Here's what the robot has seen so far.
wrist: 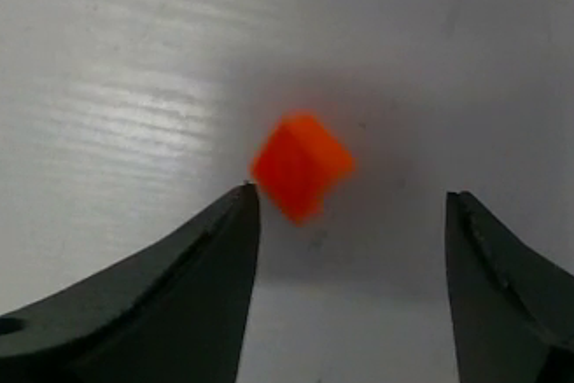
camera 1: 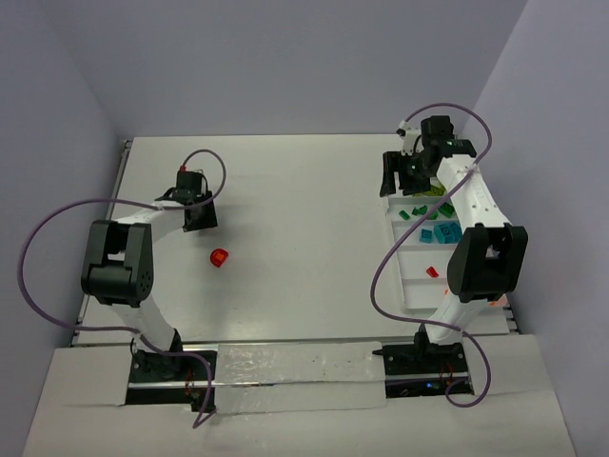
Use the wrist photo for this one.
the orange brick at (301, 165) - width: 0.019 m.
